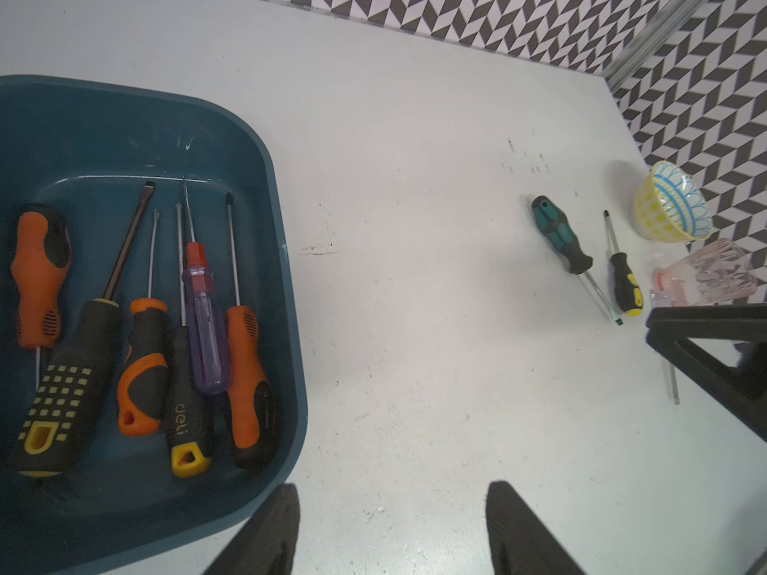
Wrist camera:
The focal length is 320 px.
[request] For the handle at (552, 224), what's the left/right correction for the gripper? A rough figure will do. Answer in a sentence.
[reply] To line the gripper up with the handle at (552, 224), it needs to move 0.21 m right.
[request] Determine the axial distance between the fingertips and the dark teal storage box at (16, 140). A rough figure will do. Answer in a sentence.
[reply] To be level with the dark teal storage box, the gripper must still advance 0.15 m.
[request] to point at the dark teal storage box how must the gripper move in left right and up down
A rough figure will do. Answer in a sentence.
[reply] Pointing the fingers straight at the dark teal storage box calls for a shift of 0.22 m left and 0.08 m up.
[request] The black-and-yellow screwdriver at (54, 436), relative to the gripper: left side or right side? Answer in a sentence.
[reply] To reach the black-and-yellow screwdriver at (54, 436), the hand has to go left.
[request] What depth does the camera see the handle at (552, 224) at? A rough figure will do. Answer in a sentence.
[reply] Seen from the camera, the handle at (552, 224) lies at a depth of 0.38 m.
